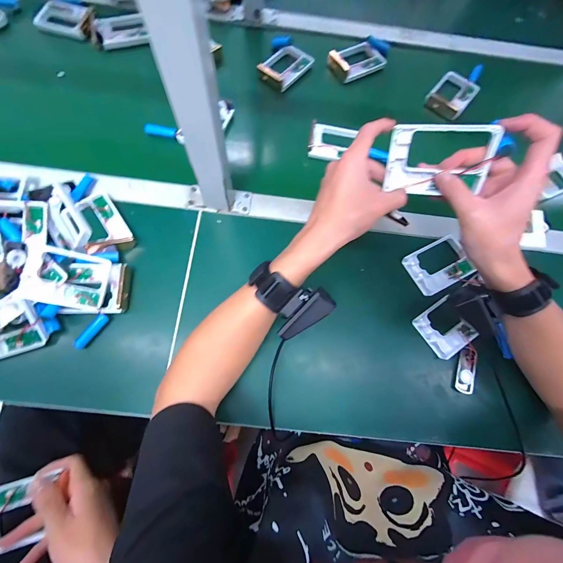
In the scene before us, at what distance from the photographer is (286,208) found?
0.45m

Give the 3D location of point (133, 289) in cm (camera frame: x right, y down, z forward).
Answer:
(-21.3, 1.1, 39.5)

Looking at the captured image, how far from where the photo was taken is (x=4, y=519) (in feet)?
1.08

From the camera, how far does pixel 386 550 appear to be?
247mm

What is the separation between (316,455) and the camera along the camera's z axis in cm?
32.7

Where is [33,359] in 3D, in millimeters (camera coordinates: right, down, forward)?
(-322, 100, 356)

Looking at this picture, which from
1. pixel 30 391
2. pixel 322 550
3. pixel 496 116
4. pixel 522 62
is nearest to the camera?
pixel 322 550

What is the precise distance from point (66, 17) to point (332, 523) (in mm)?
937

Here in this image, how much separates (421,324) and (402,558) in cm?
25.7

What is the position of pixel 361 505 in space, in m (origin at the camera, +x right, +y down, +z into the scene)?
(0.086, 0.242, 0.299)

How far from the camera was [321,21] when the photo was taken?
23.93 inches

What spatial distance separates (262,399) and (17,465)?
437mm

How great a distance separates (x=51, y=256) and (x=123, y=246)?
0.09 meters

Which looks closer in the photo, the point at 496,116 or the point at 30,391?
the point at 30,391

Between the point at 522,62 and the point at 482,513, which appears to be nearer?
the point at 482,513

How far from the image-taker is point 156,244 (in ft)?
1.36

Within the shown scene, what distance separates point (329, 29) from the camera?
608mm

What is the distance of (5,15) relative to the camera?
53.8 centimetres

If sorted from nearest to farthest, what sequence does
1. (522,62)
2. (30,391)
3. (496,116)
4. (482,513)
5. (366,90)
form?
(482,513), (30,391), (366,90), (522,62), (496,116)

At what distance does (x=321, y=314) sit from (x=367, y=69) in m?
0.54

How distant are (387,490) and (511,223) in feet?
1.03

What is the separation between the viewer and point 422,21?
0.80 meters

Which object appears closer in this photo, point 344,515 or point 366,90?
point 344,515
